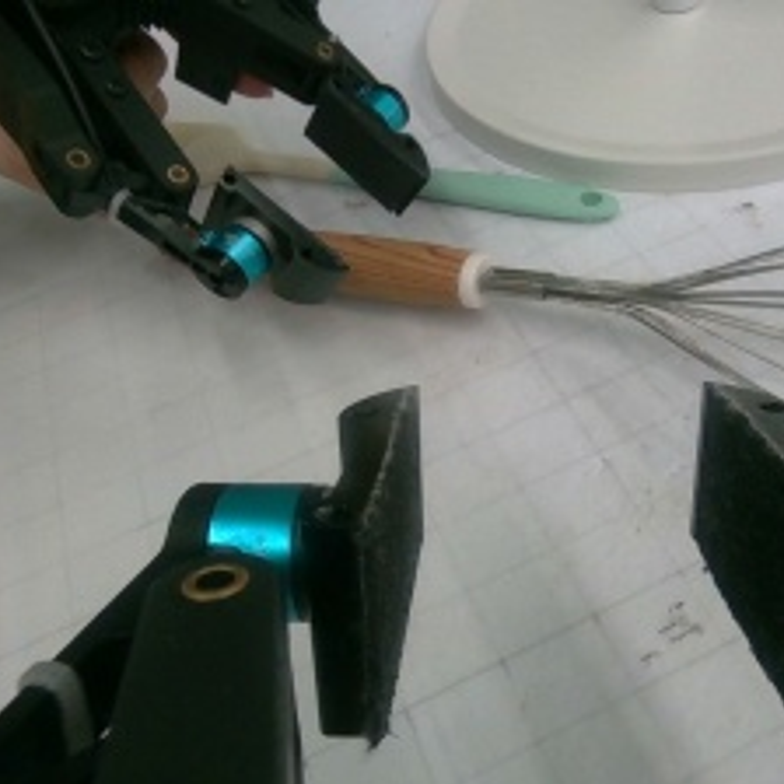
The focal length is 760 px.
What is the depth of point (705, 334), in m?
0.221
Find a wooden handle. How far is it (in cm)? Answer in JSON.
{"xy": [404, 271], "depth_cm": 22.4}
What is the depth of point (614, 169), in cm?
25.8
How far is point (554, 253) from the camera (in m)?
0.249
